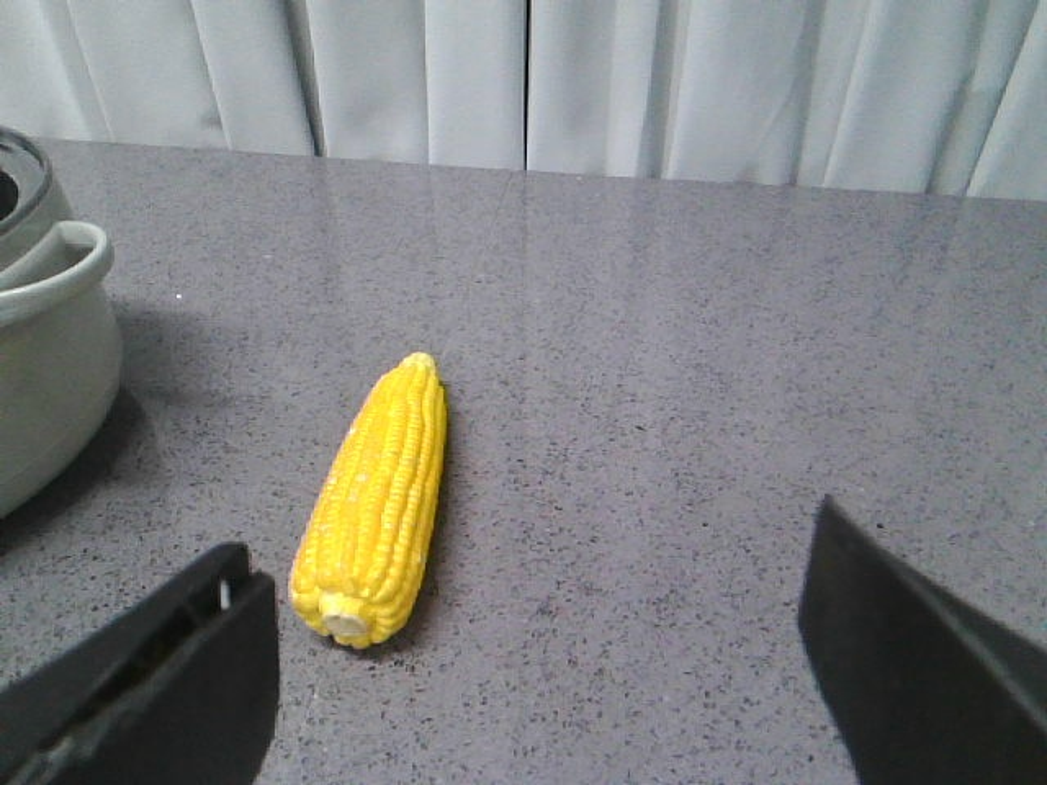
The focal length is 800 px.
Width-wise, the corn comes in at 4.8 cm.
The distance between the lens and the corn is 30.4 cm.
